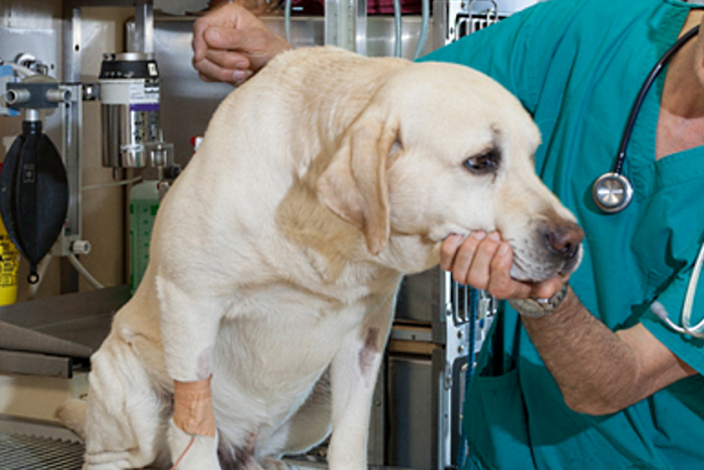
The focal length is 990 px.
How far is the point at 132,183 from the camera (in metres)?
2.54

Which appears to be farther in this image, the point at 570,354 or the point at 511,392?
the point at 511,392

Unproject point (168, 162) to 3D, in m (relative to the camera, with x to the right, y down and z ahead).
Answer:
(-0.39, -0.15, 2.08)

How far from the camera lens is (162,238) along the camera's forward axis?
3.29 feet

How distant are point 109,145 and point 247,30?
797 millimetres

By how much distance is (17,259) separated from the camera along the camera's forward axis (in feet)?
6.82

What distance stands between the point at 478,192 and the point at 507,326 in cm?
49

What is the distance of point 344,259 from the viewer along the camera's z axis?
97 centimetres

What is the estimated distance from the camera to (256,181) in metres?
0.93

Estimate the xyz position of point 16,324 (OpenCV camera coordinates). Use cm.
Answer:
(-67, 18, 196)

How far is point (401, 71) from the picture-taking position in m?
0.89

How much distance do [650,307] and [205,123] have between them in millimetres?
1444

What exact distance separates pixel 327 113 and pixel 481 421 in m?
0.61

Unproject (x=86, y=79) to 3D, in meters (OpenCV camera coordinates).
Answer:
(-0.66, -0.39, 2.45)

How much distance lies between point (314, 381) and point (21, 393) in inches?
38.3

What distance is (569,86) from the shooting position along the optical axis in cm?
125

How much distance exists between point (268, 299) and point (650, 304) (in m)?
0.43

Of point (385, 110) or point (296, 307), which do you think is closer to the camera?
point (385, 110)

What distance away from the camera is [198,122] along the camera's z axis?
7.60 ft

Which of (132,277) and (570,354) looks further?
(132,277)

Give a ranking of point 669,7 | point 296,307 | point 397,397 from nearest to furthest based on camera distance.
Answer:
point 296,307 < point 669,7 < point 397,397

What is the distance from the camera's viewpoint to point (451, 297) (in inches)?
74.0

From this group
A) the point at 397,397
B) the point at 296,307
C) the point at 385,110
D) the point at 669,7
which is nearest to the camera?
the point at 385,110
